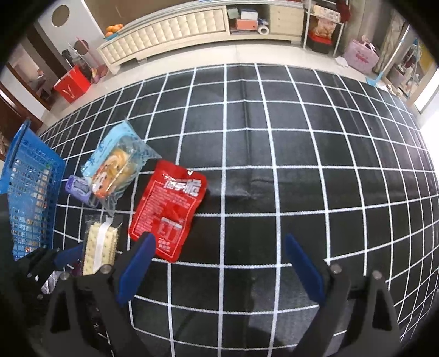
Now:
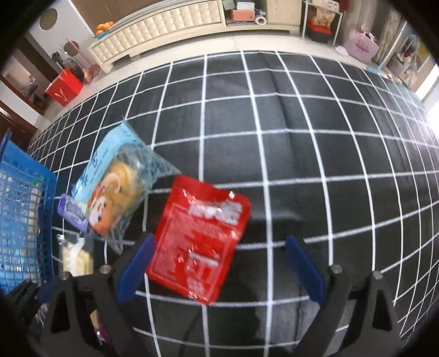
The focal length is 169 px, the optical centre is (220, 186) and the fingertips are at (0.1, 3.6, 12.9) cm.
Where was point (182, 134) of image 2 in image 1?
[168, 132]
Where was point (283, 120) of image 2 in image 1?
[245, 121]
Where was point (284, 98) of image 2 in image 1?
[251, 103]
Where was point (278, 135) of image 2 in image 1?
[239, 133]
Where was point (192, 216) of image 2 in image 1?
[166, 189]
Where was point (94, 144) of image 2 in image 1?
[100, 137]
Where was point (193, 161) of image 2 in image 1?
[173, 151]
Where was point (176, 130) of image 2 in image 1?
[164, 128]
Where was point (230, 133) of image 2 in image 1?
[203, 131]
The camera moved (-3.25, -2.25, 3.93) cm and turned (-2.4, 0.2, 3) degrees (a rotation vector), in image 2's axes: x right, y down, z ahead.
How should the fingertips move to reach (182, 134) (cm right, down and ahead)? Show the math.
In image 1: (168, 132)
Lens distortion: too large to triangulate
Depth by eye ~ 14.9 cm
Right of the camera ~ -3.5 cm
Down from the camera ~ -4.8 cm
From the fingertips = (right, down, depth) - fingertips = (-3.5, -4.8, 14.9) - (0.1, 3.6, 12.9) = (-3.6, -8.4, 2.0) cm
Between the fingers? no
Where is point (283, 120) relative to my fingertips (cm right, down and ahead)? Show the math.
In image 1: (245, 121)
Lens distortion: too large to triangulate
Depth by eye ~ 13.8 cm
Right of the camera ~ 5.8 cm
Down from the camera ~ -6.0 cm
From the fingertips = (right, down, depth) - fingertips = (5.8, -6.0, 13.8) - (0.1, 3.6, 12.9) = (5.7, -9.6, 0.9) cm
Between the fingers? no
